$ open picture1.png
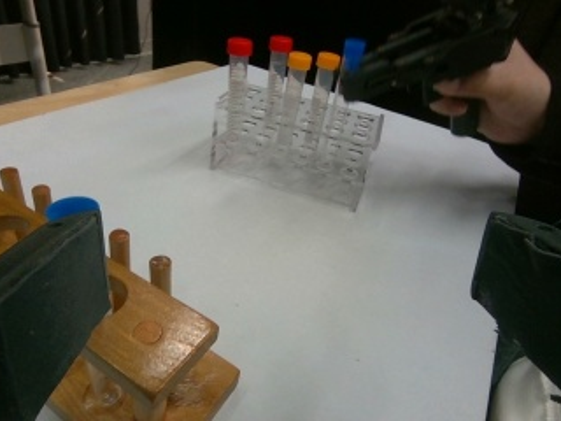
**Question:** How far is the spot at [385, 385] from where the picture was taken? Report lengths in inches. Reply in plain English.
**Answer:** 9.0 inches.

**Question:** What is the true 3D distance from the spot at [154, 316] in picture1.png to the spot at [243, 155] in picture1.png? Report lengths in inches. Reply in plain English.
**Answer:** Looks like 10.3 inches.

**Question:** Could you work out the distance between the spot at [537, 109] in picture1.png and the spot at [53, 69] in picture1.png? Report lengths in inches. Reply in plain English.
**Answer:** Around 95.8 inches.

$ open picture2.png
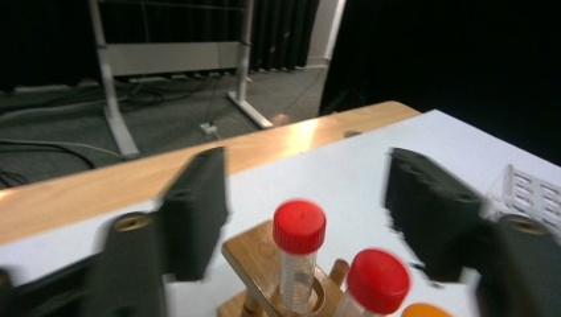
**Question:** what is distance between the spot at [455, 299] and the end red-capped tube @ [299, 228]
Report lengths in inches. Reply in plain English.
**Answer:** Approximately 8.8 inches.

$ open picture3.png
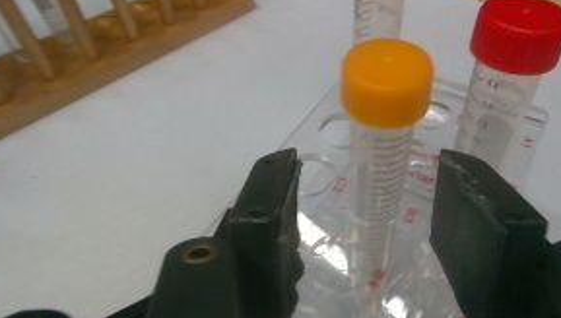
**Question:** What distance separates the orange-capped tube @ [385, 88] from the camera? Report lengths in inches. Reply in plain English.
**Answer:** It's about 3.4 inches away.

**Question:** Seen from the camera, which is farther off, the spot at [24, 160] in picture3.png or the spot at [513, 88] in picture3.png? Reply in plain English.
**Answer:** the spot at [24, 160] in picture3.png

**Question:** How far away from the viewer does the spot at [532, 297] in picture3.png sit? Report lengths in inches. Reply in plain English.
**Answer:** The depth is 2.8 inches.

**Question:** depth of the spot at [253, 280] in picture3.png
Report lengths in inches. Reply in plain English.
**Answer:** Looks like 3.0 inches.

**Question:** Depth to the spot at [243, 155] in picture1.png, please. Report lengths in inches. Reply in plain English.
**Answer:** Somewhere near 14.9 inches.

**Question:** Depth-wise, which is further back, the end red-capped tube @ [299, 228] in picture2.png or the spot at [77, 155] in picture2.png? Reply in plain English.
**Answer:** The spot at [77, 155] in picture2.png is the farther one.

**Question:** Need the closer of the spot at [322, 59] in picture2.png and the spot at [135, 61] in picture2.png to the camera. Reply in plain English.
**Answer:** The spot at [135, 61] in picture2.png is closer.

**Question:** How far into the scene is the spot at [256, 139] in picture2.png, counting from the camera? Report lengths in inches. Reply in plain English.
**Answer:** The spot at [256, 139] in picture2.png sits about 17.7 inches away.

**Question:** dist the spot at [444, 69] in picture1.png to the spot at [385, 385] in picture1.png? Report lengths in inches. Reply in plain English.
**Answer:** Somewhere around 9.2 inches.

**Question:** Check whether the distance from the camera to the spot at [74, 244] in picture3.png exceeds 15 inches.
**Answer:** No.

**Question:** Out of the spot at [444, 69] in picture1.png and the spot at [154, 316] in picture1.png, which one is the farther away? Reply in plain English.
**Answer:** The farther one is the spot at [444, 69] in picture1.png.

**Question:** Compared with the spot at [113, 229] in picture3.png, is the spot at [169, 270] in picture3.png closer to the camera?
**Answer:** Yes.

